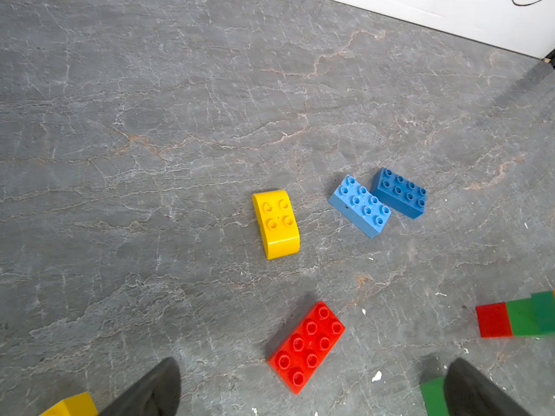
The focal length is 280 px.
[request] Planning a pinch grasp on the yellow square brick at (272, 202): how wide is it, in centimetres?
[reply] 3cm
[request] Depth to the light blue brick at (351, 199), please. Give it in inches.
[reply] 12in
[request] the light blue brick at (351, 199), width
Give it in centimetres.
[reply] 4cm
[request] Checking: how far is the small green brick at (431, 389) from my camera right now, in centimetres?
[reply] 25cm
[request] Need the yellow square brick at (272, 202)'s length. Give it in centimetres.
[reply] 6cm
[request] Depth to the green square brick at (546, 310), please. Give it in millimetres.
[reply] 243mm
